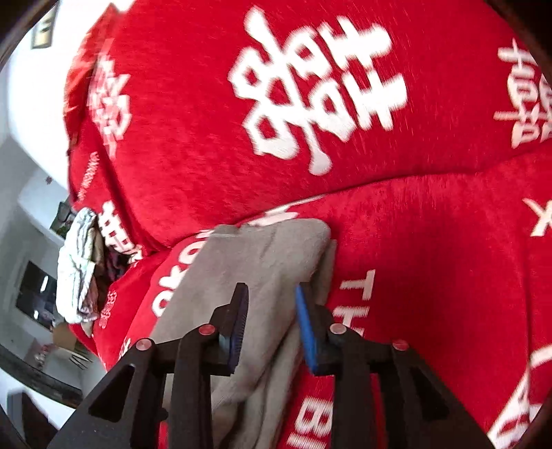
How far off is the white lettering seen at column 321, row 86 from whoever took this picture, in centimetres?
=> Estimated at 17.0 centimeters.
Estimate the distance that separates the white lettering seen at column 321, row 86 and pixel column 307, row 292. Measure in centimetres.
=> The distance is about 19.2 centimeters.
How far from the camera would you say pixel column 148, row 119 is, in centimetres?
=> It's about 27.6 centimeters away.
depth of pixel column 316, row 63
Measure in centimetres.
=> Somewhere near 15.7 centimeters.
